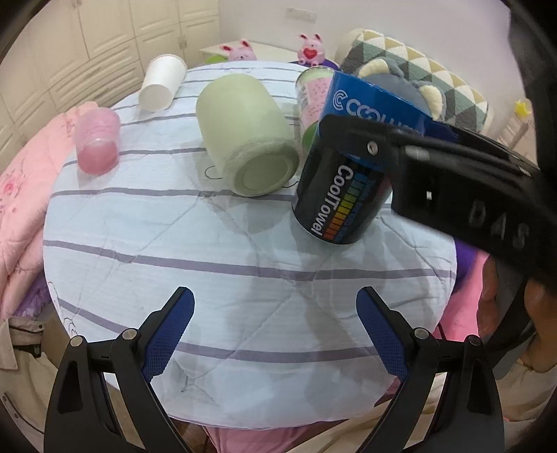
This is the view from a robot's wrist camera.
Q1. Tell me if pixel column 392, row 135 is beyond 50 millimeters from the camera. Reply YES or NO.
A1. YES

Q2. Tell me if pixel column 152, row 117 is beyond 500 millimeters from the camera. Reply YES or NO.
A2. NO

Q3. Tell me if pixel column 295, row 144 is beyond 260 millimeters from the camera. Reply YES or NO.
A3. NO

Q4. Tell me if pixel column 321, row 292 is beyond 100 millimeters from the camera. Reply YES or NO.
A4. YES

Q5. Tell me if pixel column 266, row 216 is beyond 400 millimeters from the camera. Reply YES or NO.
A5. NO

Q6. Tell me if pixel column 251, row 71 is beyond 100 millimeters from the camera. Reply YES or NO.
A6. YES

